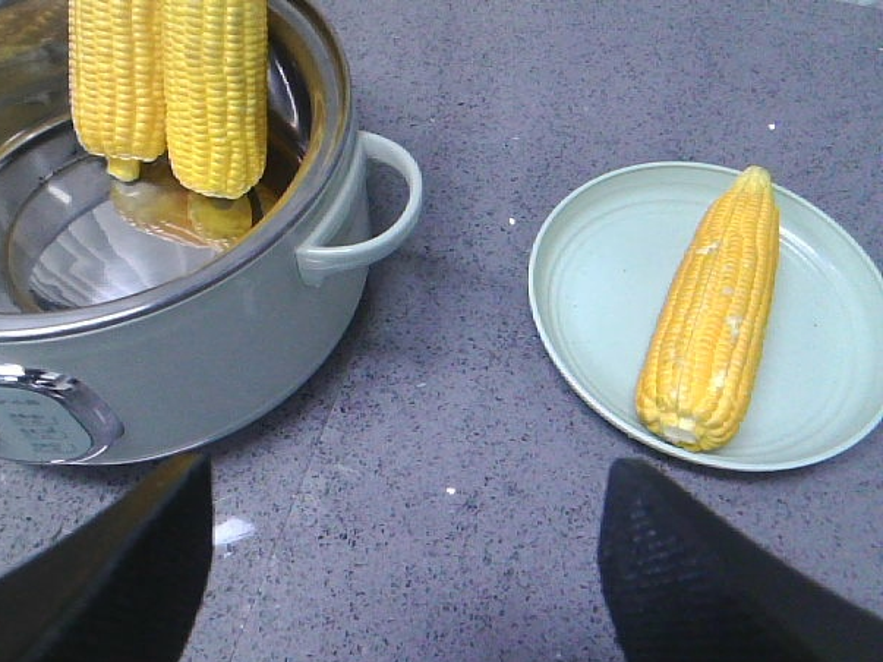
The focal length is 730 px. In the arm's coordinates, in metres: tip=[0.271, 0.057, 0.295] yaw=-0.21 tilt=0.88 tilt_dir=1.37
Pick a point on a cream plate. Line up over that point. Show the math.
Cream plate: pixel (611, 245)
Going straight down, the gripper lands at: (408, 654)
Gap right in the image ≈ 0.119 m
Gap up in the image ≈ 0.224 m
Image right, in the arm's axes = (cos(yaw), sin(yaw)) = (cos(-0.21), sin(-0.21)) = (0.978, -0.208)
Image up, in the arm's axes = (-sin(yaw), cos(yaw)) = (0.208, 0.978)
Move = gap right · image right + gap up · image up = 0.119 · (0.978, -0.208) + 0.224 · (0.208, 0.978) = (0.163, 0.194) m
Goal = tip + move = (0.271, 0.057) + (0.163, 0.194) = (0.434, 0.251) m
Distance to move = √(0.163² + 0.194²) = 0.253 m
Lined up to begin with (within 0.02 m)? 0.253 ≥ 0.02, so no
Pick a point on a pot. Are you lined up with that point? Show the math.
Pot: pixel (107, 343)
Going straight down, the gripper lands at: (408, 654)
Gap right in the image ≈ -0.108 m
Gap up in the image ≈ 0.090 m
Image right, in the arm's axes = (cos(yaw), sin(yaw)) = (cos(-0.21), sin(-0.21)) = (0.978, -0.208)
Image up, in the arm's axes = (-sin(yaw), cos(yaw)) = (0.208, 0.978)
Move = gap right · image right + gap up · image up = -0.108 · (0.978, -0.208) + 0.090 · (0.208, 0.978) = (-0.087, 0.110) m
Goal = tip + move = (0.271, 0.057) + (-0.087, 0.110) = (0.184, 0.167) m
Distance to move = √((-0.087)² + 0.110²) = 0.140 m
Lined up (within 0.02 m)? 0.140 ≥ 0.02, so no
